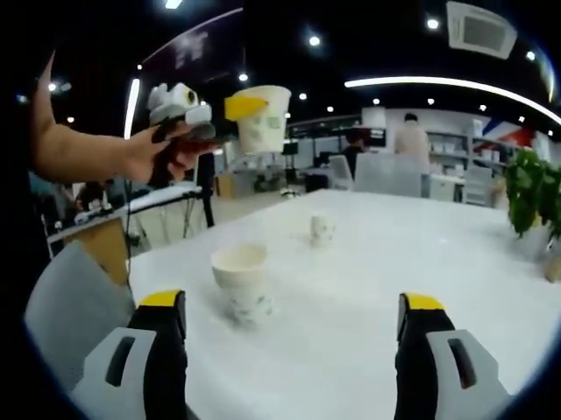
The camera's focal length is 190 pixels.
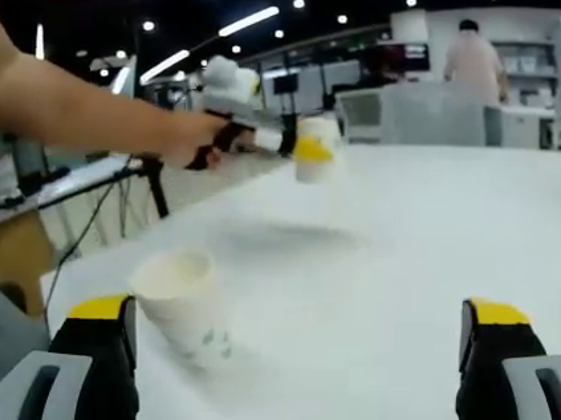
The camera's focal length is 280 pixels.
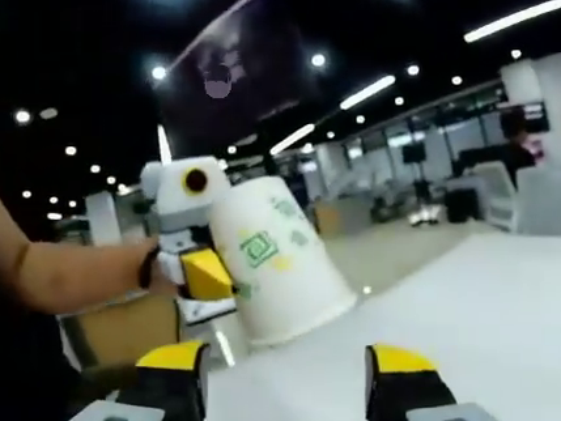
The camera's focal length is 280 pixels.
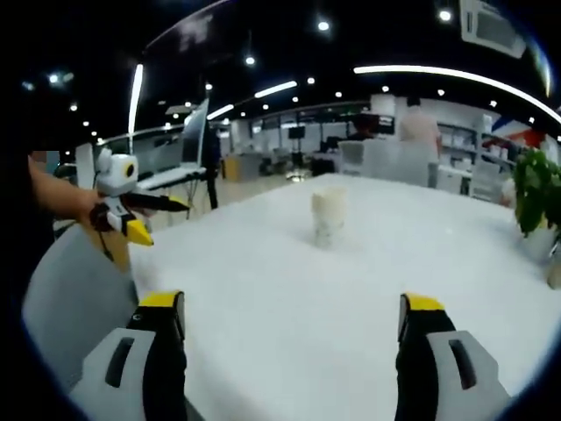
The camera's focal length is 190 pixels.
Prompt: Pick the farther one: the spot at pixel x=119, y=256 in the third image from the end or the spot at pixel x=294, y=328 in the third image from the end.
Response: The spot at pixel x=119, y=256 in the third image from the end is farther.

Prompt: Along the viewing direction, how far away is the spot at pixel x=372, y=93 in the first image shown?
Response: Approximately 381 cm.

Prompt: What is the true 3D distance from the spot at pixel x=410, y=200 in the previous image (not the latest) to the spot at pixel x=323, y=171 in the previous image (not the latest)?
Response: About 199 cm, straight-line.

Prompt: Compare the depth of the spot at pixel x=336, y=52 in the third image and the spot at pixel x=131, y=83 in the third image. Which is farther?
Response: The spot at pixel x=336, y=52 in the third image is deeper.

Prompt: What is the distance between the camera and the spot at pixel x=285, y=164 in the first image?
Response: 573 cm or so.

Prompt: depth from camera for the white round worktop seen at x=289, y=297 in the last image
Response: 25 cm or so.

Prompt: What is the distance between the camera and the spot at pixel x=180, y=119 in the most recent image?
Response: About 495 cm.

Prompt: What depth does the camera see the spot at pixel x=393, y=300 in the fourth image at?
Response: Its depth is about 22 cm.

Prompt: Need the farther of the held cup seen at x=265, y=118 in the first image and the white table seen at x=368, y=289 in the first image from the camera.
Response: The white table lies farther out.

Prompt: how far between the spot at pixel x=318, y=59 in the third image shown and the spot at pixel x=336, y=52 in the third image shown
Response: About 75 cm, straight-line.

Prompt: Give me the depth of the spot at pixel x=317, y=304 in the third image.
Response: 13 cm, roughly.

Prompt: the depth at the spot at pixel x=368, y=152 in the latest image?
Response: Approximately 108 cm.

